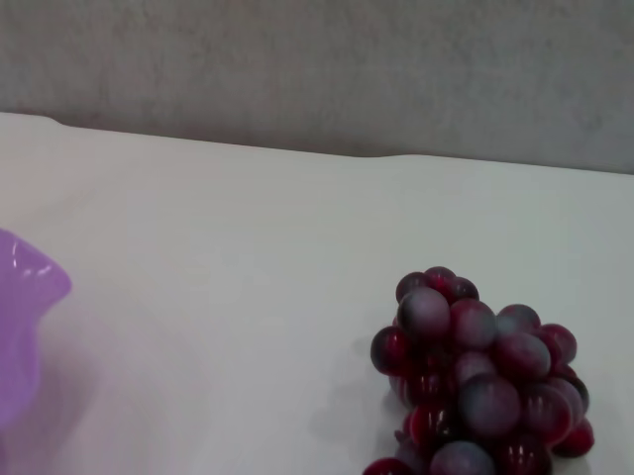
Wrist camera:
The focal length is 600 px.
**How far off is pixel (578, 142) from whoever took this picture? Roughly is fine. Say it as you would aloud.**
Fifty-one centimetres

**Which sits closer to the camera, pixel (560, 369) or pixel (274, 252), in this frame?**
Pixel (560, 369)

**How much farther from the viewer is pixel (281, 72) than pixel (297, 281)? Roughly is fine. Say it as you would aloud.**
Twenty centimetres

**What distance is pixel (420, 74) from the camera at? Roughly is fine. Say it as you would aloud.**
Fifty-two centimetres

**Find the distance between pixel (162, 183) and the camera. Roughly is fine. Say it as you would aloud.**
Forty-nine centimetres

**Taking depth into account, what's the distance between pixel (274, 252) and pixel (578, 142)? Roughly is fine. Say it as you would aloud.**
Twenty-nine centimetres

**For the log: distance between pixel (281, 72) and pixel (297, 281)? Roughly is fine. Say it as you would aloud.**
Twenty-seven centimetres

